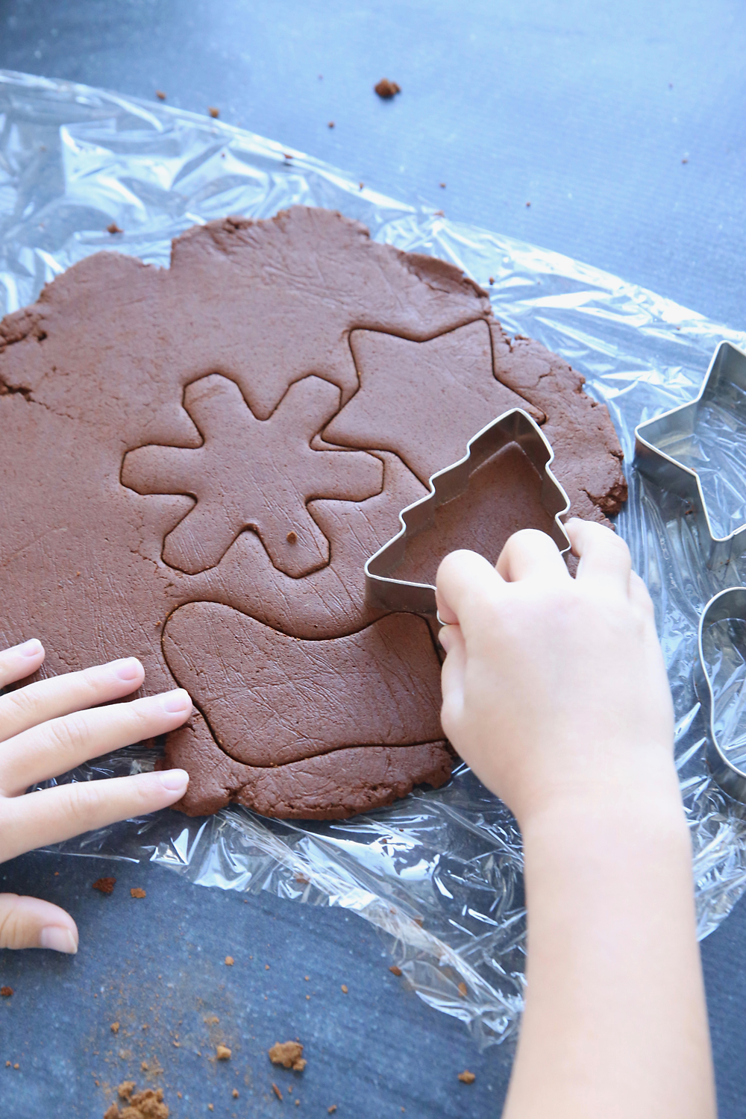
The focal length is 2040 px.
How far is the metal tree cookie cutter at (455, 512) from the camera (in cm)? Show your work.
Edge pixels: (365, 592), (570, 500)
True size across the line of sight ≈ 6.7 cm
Size in the image = √((570 - 365)² + (592 - 500)²) = 225 px
Distance = focal length · true size / size in the image = 2040 · 6.7 / 225 = 60.7 cm
